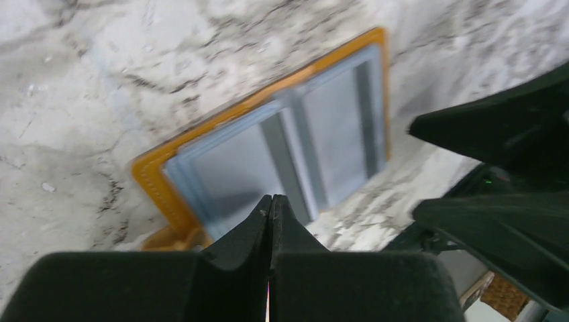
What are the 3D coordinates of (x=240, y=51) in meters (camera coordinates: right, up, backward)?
(-0.021, 0.051, -0.130)

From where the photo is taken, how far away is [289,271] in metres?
0.032

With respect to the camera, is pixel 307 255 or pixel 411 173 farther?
pixel 411 173

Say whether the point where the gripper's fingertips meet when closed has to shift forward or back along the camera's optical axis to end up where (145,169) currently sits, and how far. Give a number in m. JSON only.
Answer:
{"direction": "back", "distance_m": 0.024}

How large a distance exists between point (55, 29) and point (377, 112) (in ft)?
0.580

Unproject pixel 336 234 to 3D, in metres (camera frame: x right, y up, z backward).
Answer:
(0.041, -0.058, -0.242)

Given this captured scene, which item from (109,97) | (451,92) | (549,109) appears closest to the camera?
(109,97)

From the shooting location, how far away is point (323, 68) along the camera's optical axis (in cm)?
16.1

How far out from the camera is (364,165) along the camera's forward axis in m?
0.220

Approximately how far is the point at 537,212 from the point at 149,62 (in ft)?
0.561

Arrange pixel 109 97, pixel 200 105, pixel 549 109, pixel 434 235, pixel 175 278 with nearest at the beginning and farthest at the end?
pixel 175 278 < pixel 109 97 < pixel 200 105 < pixel 549 109 < pixel 434 235

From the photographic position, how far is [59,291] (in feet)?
0.101

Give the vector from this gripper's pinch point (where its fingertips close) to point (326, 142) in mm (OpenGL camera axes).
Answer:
(32, 33, -35)

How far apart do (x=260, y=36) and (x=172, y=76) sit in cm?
4.4

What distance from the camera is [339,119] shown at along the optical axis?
18.3 cm

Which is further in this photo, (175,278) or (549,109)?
(549,109)

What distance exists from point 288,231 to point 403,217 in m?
0.248

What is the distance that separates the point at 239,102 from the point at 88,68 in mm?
61

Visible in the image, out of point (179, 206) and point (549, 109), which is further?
point (549, 109)

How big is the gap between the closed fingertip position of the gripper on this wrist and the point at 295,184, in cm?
3.4

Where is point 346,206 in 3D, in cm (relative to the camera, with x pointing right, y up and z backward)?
(4.8, -3.3, -23.3)

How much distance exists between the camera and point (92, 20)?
0.096 meters

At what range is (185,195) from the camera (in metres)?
0.140

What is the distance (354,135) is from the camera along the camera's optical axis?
0.198 m

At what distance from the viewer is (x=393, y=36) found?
18.5 cm

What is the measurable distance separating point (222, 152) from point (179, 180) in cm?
2.4

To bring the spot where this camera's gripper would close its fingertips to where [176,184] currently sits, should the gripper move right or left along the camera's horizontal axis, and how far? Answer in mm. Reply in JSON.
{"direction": "left", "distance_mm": 44}
